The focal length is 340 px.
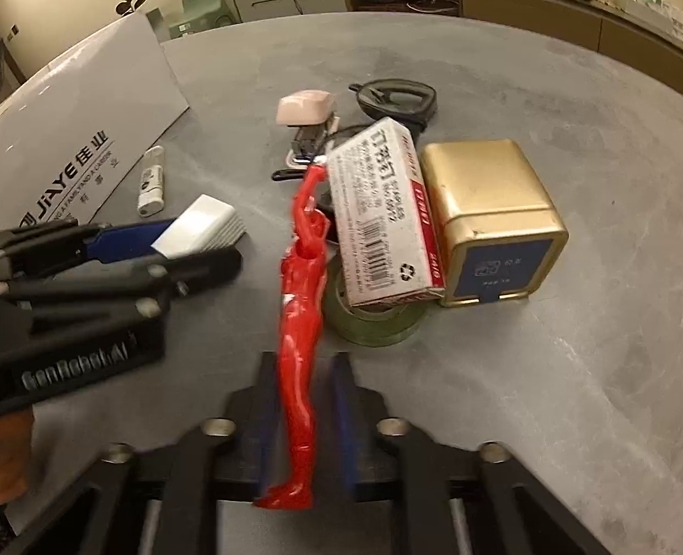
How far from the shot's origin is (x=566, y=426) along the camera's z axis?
0.345 ft

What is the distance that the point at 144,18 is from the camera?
0.197 m

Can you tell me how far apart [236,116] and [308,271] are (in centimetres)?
20.7

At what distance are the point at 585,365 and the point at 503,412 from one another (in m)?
0.046

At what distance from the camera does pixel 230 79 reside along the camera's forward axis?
0.312m

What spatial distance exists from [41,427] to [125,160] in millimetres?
224

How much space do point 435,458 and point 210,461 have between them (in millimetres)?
50

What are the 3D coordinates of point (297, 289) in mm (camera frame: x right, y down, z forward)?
(-16, 4, 121)

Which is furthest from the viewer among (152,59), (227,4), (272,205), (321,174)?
(227,4)

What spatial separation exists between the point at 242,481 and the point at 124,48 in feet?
1.031

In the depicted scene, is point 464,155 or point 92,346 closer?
point 92,346

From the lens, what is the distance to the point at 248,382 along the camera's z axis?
5.35 inches

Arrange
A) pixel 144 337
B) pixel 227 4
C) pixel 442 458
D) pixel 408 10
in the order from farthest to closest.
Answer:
pixel 227 4, pixel 408 10, pixel 144 337, pixel 442 458

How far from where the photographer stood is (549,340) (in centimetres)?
12.5

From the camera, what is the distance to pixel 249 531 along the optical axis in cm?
10.1

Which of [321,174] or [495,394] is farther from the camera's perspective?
[321,174]

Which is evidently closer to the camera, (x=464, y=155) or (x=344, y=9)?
(x=464, y=155)

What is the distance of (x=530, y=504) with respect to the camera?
53 millimetres

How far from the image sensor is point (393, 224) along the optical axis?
0.120 metres

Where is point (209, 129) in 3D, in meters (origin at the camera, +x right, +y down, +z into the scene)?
(-0.111, -0.128, 0.255)

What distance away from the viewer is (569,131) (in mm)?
195

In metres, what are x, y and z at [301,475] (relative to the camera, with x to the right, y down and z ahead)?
(-0.011, 0.064, 0.095)

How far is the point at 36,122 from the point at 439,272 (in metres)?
0.265
